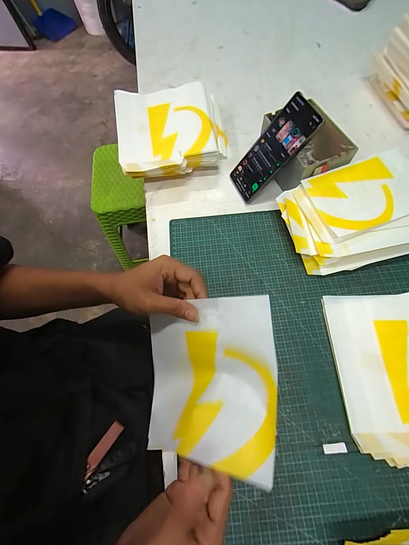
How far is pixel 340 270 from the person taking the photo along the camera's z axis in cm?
37.2

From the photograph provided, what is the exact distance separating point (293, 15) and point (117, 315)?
91.2cm

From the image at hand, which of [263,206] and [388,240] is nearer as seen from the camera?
[388,240]

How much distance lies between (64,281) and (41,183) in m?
1.502

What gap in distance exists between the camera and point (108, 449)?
1.269 ft

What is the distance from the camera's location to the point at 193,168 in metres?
0.470

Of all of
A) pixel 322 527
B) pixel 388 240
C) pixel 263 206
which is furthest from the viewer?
pixel 263 206

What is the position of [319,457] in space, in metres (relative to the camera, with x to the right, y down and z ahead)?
(0.139, 0.225, 0.292)

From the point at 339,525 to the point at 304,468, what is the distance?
0.058 meters

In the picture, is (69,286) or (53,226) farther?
(53,226)

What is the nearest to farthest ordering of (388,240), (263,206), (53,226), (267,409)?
(267,409) → (388,240) → (263,206) → (53,226)

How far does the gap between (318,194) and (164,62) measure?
608 millimetres

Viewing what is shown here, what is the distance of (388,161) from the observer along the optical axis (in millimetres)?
392

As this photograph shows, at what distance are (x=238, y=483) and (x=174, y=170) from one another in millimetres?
470

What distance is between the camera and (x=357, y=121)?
1.728ft

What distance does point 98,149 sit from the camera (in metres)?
0.816

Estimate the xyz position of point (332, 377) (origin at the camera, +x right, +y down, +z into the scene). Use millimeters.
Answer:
(172, 141, 324)

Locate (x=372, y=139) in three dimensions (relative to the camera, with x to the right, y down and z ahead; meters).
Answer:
(0.352, -0.280, 0.506)

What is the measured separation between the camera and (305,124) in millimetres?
361

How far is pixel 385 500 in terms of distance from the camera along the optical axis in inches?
10.73

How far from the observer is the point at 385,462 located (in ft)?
0.939

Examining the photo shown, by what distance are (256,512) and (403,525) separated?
15.8 cm

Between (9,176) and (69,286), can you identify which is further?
(9,176)
